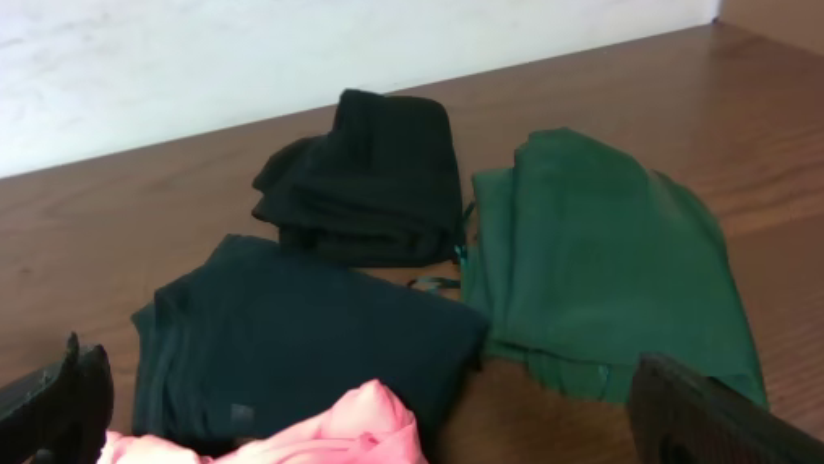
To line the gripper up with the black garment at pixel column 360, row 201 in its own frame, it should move 0.6 cm left and 7.3 cm down.
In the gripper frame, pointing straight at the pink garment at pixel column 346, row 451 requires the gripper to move down.
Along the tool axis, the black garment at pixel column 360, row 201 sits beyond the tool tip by 23.9 cm.
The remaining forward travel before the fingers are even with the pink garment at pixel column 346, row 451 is 7.4 cm.
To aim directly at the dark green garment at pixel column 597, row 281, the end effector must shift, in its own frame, down.
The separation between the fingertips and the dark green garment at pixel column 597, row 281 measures 20.3 cm.
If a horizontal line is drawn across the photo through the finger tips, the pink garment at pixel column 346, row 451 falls below it.
